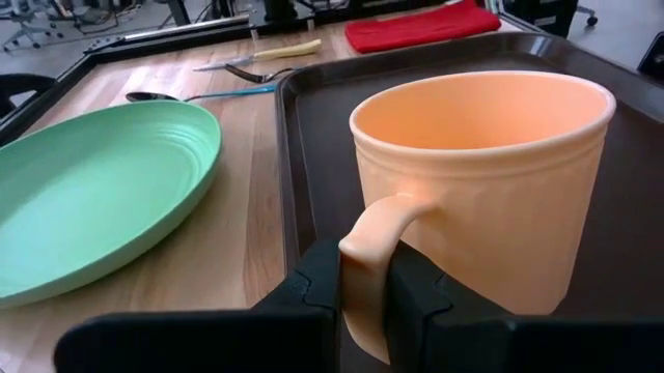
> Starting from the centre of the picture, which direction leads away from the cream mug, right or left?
left
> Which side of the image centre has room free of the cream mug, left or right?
left
